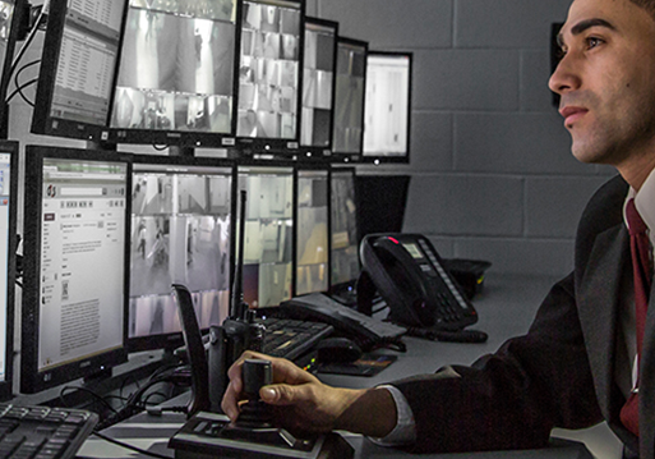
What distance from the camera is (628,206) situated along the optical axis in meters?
1.26

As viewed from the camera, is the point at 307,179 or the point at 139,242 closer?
the point at 139,242

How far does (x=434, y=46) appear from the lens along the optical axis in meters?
3.59

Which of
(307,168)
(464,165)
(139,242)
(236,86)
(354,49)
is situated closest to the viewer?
(139,242)

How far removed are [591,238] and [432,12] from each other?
2436mm

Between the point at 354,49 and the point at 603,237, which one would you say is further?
the point at 354,49

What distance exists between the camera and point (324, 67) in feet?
8.11

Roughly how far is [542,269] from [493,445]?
2420 millimetres

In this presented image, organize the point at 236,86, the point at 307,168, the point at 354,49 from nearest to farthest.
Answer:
the point at 236,86 < the point at 307,168 < the point at 354,49

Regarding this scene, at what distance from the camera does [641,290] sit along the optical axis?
1179mm

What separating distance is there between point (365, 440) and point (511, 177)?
2.52 metres

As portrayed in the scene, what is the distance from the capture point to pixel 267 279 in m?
2.05

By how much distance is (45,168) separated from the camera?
50.4 inches

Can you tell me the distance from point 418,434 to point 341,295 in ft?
4.27

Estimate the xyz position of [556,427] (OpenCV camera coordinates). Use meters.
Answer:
(0.38, 0.33, 1.35)

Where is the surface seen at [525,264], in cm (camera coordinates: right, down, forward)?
(86, 15, 355)

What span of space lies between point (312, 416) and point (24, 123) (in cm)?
99

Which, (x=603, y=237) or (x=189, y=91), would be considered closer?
(x=603, y=237)

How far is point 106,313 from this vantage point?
1451 millimetres

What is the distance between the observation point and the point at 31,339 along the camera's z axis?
4.07 feet

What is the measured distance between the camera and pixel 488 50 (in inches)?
140

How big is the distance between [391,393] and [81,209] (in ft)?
1.97

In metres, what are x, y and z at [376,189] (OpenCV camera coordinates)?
(0.18, -0.15, 3.04)
